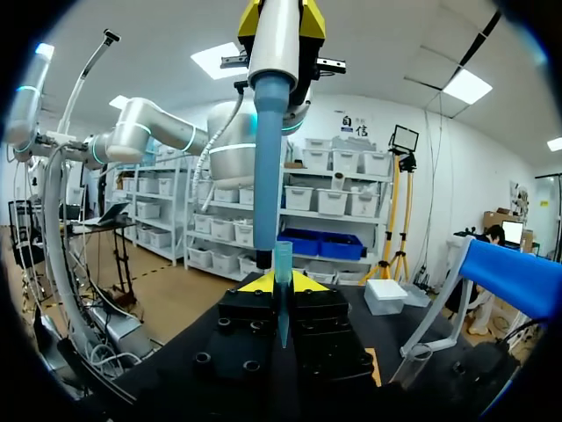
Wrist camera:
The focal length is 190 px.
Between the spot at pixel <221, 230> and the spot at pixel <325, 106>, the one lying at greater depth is the spot at pixel <325, 106>.
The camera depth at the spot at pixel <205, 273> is 2.2 m.
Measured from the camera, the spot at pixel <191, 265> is 2.1 m away.
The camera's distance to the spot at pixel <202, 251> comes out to 2.2 m.
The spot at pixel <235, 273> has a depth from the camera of 2.0 m.
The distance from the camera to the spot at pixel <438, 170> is 1.9 m.
